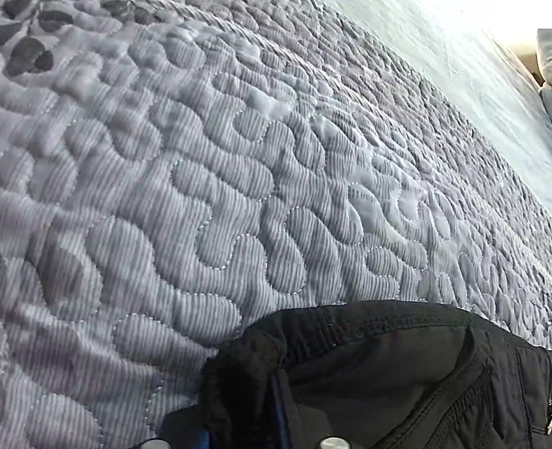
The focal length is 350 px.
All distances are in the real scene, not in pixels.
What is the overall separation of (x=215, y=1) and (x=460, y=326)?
0.255m

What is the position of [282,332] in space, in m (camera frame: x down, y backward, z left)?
(0.039, -0.124, -0.003)

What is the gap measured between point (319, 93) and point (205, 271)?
0.450 ft

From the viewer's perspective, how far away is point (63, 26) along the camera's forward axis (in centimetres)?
13.6

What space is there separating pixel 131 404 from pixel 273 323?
5.8 cm

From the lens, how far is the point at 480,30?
78.1cm

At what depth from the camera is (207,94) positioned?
0.156 meters

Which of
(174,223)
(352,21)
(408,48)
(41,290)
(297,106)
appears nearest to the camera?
(41,290)

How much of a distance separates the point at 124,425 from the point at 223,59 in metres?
0.175

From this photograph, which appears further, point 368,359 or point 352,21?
point 352,21

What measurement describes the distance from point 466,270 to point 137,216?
0.209 metres

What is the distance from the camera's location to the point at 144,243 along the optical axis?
11.5 centimetres

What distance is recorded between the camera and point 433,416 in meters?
0.149

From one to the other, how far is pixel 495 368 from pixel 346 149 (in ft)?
0.561

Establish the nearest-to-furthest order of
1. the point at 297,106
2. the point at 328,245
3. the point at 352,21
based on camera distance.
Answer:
the point at 328,245 → the point at 297,106 → the point at 352,21

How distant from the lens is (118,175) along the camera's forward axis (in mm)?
120

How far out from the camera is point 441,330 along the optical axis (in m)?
0.169

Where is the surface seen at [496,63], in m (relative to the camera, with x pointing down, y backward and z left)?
(-0.434, -0.698, -0.559)

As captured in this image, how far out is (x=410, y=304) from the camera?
16.5cm

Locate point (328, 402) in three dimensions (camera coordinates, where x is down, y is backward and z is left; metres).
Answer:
(0.070, -0.127, -0.022)

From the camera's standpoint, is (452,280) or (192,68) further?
(452,280)

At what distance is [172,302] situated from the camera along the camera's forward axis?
0.112m

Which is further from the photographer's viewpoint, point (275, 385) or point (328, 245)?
point (328, 245)
